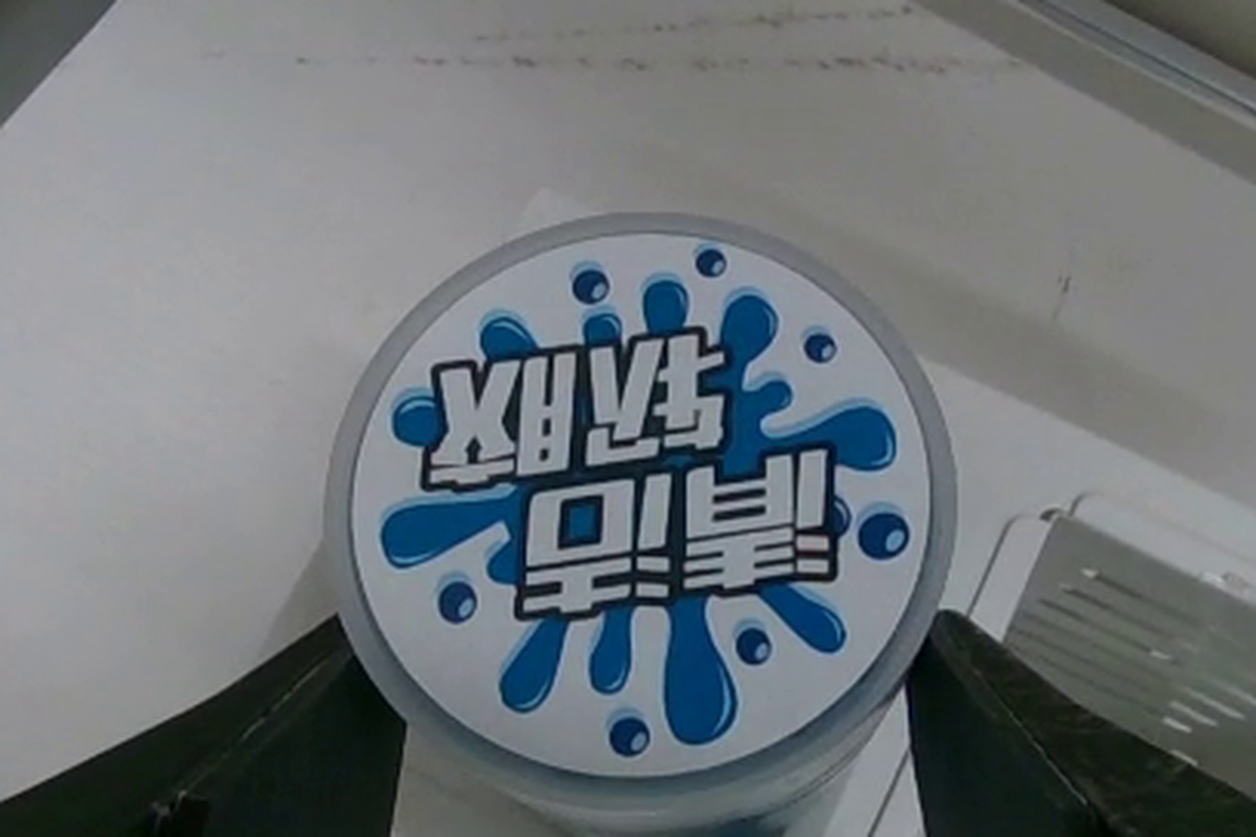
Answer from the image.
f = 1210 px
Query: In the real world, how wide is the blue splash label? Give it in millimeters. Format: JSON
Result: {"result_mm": 58}
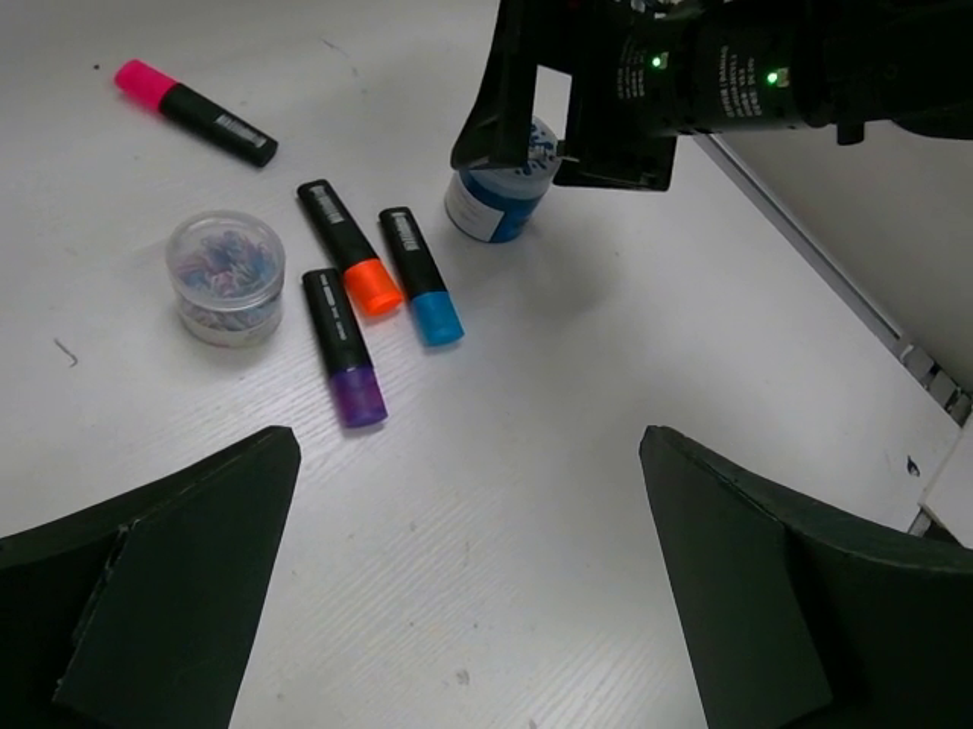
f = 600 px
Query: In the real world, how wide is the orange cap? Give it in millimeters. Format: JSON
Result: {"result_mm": 26}
